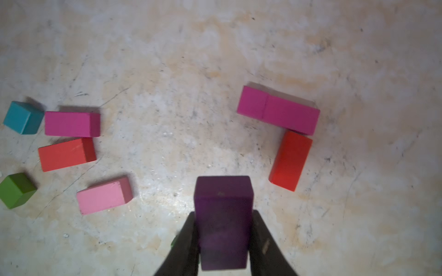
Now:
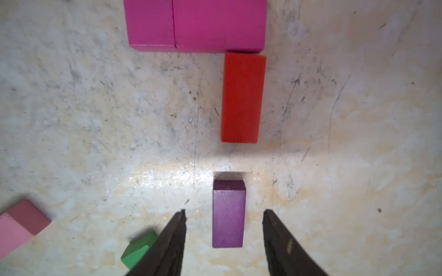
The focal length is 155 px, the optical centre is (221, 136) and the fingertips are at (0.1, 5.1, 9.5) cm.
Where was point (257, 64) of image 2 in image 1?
[306, 142]
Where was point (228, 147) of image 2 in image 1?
[271, 188]
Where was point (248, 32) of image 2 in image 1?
[305, 124]
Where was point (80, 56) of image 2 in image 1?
[202, 105]
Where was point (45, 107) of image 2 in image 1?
[169, 125]
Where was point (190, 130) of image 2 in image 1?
[249, 167]
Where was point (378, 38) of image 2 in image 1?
[388, 149]
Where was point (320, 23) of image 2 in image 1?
[349, 129]
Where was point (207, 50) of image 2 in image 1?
[277, 125]
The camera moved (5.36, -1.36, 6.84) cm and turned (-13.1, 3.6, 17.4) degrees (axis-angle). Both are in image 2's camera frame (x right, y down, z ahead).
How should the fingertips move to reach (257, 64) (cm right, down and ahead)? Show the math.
In image 1: (306, 142)
Lens distortion: small
Without the rotation = (306, 142) rotated by (13.1, -3.6, -17.4) degrees = (289, 82)
Parallax in x = 289 - 257 = 32 px
Pixels from centre = 289 - 221 = 68 px
Depth = (focal length × move right - pixels from centre × move ahead) / parallax = (155 × 5.36 - 68 × 6.84) / 32 = (830.8 - 465.12) / 32 = 365.68 / 32 = 11.4 cm
Right of the camera ≈ 2.6 cm
Down from the camera ≈ -4.9 cm
From the fingertips = (right, down, depth) - fingertips = (2.6, -4.9, 11.4) - (0.1, 5.1, 9.5) = (2.5, -10.0, 1.9) cm
If I closed now, would that point be between the fingertips? no
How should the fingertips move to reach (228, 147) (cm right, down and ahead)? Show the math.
In image 1: (271, 188)
Lens distortion: small
Without the rotation = (271, 188) rotated by (13.1, -3.6, -17.4) degrees = (266, 136)
Parallax in x = 266 - 228 = 38 px
Pixels from centre = 266 - 221 = 45 px
Depth = (focal length × move right - pixels from centre × move ahead) / parallax = (155 × 5.36 - 45 × 6.84) / 38 = (830.8 - 307.8) / 38 = 523 / 38 = 13.8 cm
Right of the camera = (x - centre x) × depth / focal length = (228 - 221) × 13.8 / 155 = 0.6 cm
Down from the camera = (y - centre y) × depth / focal length = (147 - 136) × 13.8 / 155 = 1.0 cm
From the fingertips = (right, down, depth) - fingertips = (0.6, 1.0, 13.8) - (0.1, 5.1, 9.5) = (0.5, -4.1, 4.3) cm
If I closed now, would that point be between the fingertips? no
